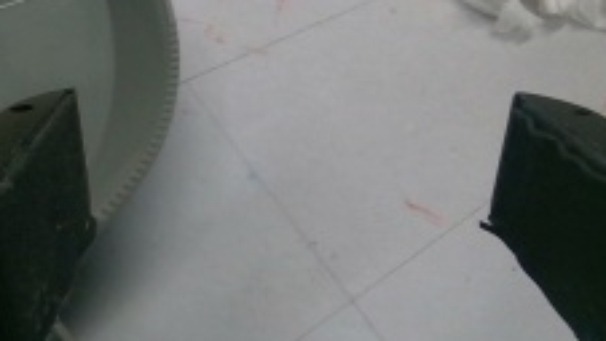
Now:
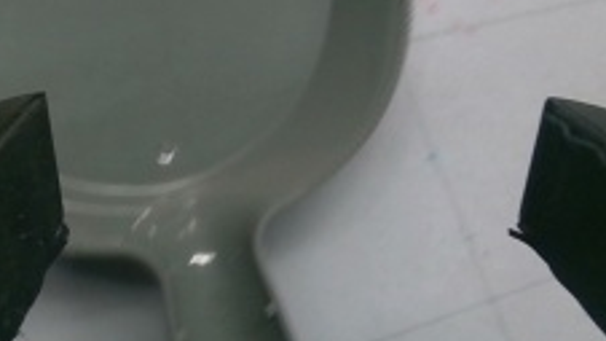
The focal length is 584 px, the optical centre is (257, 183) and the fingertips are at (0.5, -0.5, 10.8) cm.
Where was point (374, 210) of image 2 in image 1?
[203, 244]
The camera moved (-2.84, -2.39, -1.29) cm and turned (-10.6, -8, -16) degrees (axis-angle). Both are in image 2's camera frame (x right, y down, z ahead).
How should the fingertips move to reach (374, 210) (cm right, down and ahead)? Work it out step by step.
In image 1: (203, 244)
Lens distortion: small
With the camera's turn undone = (203, 244) rotated by (10.6, 8, 16) degrees = (284, 131)
Disparity in x = 284 − 374 = -90 px
Pixels from centre = 284 − 257 = 27 px
Depth = (focal length × move right − pixels from centre × move ahead) ÷ disparity = (584 × (-2.84) − 27 × (-1.29)) ÷ (-90) = (-1658.56 − (-34.83)) ÷ (-90) = -1623.73 ÷ (-90) = 18.0 cm
Right of the camera = (x − centre x) × depth ÷ focal length = (374 − 257) × 18.0 ÷ 584 = 3.6 cm
Down from the camera = (y − centre y) × depth ÷ focal length = (210 − 183) × 18.0 ÷ 584 = 0.8 cm
Offset = (right, down, depth) − fingertips = (3.6, 0.8, 18.0) − (0.5, -0.5, 10.8) = (3.1, 1.3, 7.2) cm
Would closing now pinch that exact spot? no
